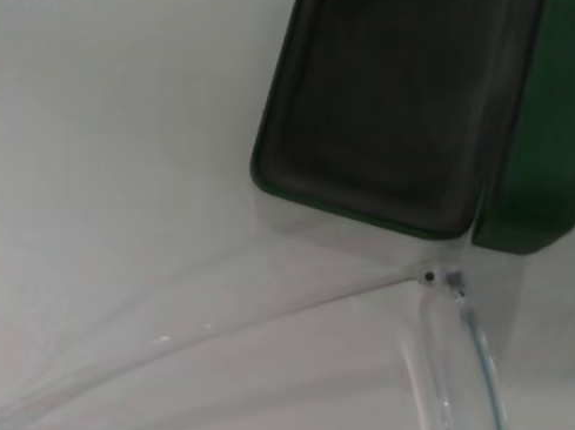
Question: Guess how far pixel [89, 167] is from the lens. Use inches.
Answer: 8.6

Question: So how far is pixel [550, 299] from pixel [38, 253], in inches?
Answer: 6.3

Question: the camera and pixel [21, 133] more than 4 inches apart? Answer yes or no.
Answer: yes

